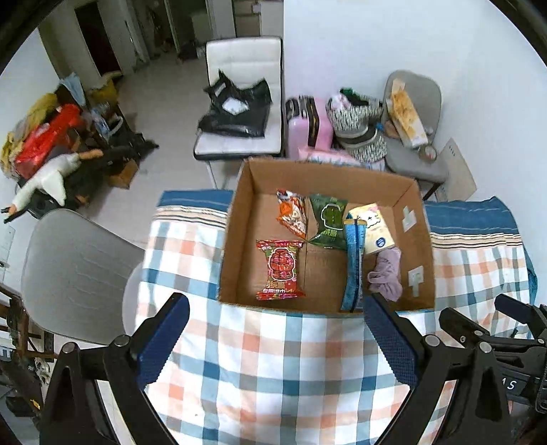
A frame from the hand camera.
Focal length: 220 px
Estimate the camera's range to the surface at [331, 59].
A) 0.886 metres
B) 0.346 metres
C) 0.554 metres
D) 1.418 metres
A) 0.886 metres
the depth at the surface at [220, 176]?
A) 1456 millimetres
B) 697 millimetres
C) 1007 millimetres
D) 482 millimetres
A) 1456 millimetres
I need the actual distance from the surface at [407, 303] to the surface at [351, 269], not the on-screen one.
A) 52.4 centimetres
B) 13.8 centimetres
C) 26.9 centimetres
B) 13.8 centimetres
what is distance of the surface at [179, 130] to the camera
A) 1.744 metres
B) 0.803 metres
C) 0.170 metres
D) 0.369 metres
A) 1.744 metres
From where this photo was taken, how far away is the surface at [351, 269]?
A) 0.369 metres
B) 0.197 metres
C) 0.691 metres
A) 0.369 metres
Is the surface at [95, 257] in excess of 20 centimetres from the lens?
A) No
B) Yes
B) Yes
